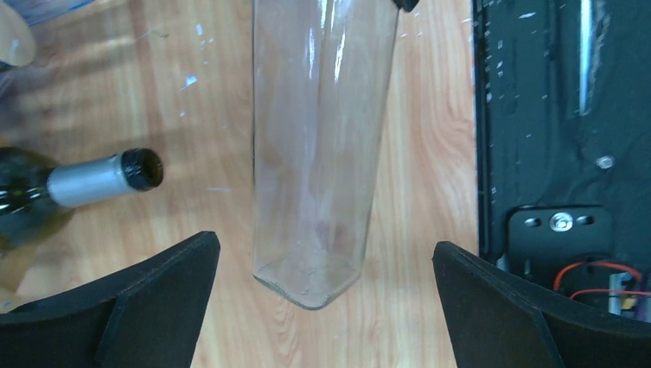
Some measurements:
am i right that point 103,303 is further from camera than point 529,118
[1] No [2] Yes
Answer: 1
am i right that point 78,260 is further from camera than point 405,149
[1] Yes [2] No
Answer: 1
am i right that point 60,271 is further from camera than point 233,133
[1] Yes [2] No
Answer: 1
From where this photo was taken, how far away is point 425,227?
[1] 16 centimeters [2] 30 centimeters
Answer: 2
From point 78,260, how far is point 529,118?
[1] 67 centimeters [2] 108 centimeters [3] 26 centimeters [4] 42 centimeters
Answer: 4
